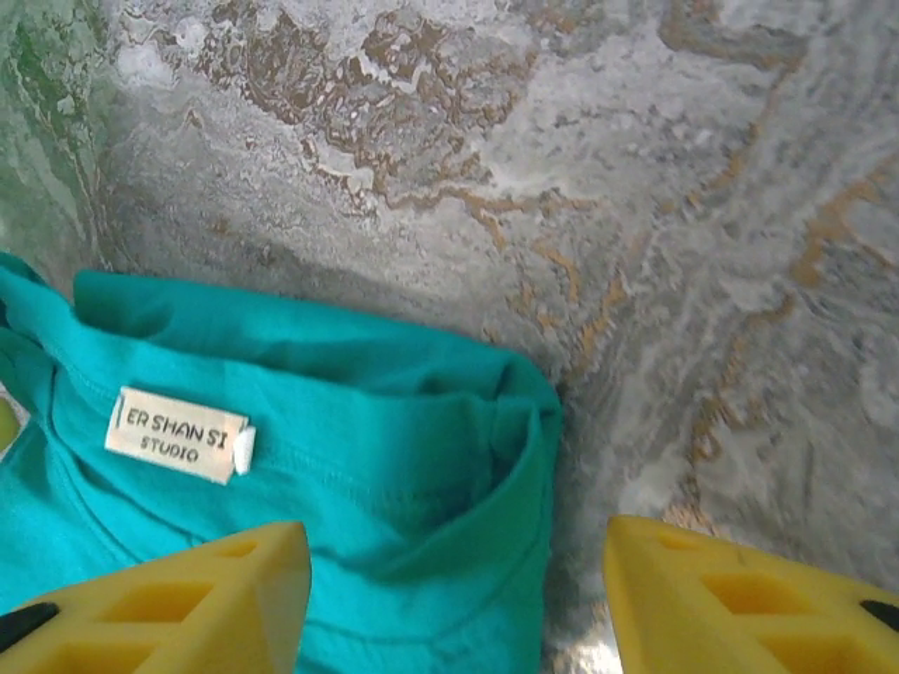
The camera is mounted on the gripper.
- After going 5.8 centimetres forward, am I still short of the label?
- Nope.
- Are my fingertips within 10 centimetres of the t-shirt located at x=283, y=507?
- Yep.
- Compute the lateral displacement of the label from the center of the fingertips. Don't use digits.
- Left seven centimetres.
